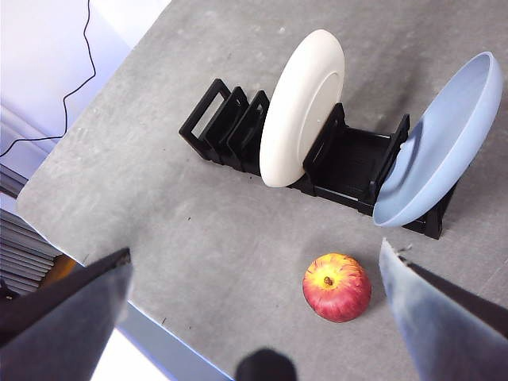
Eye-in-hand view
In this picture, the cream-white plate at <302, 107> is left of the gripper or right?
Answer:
right
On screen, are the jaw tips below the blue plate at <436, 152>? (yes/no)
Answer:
yes
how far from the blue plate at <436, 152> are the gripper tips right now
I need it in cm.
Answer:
34.8 cm
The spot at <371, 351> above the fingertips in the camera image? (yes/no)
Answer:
no
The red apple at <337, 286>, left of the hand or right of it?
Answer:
right
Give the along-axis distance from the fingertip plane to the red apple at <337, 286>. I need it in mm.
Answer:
197 mm
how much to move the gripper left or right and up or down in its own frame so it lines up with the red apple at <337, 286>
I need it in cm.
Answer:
8.1 cm right, then 15.8 cm down
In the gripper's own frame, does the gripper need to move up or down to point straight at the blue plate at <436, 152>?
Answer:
down
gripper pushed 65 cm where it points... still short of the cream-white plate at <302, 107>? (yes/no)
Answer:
no
